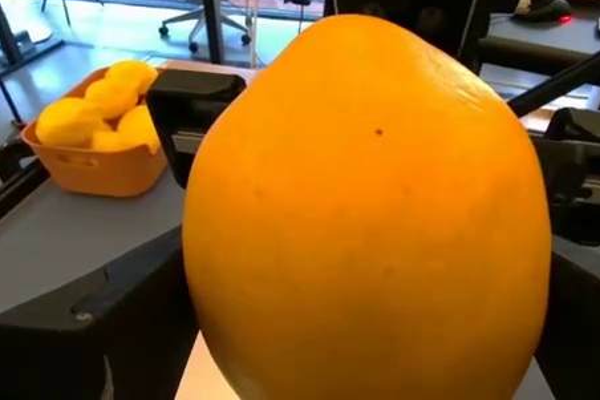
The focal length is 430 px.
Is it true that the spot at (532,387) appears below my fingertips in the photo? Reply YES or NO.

YES.

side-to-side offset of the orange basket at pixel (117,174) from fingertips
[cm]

Around 24.0 cm to the left.

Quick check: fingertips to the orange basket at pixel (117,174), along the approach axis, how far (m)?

0.354 m more.

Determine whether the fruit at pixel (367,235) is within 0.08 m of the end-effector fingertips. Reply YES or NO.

YES

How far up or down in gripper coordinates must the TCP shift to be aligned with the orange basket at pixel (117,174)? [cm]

Shift 11.9 cm down.

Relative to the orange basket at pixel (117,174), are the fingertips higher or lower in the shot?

In the shot, the fingertips appear lower than the orange basket at pixel (117,174).

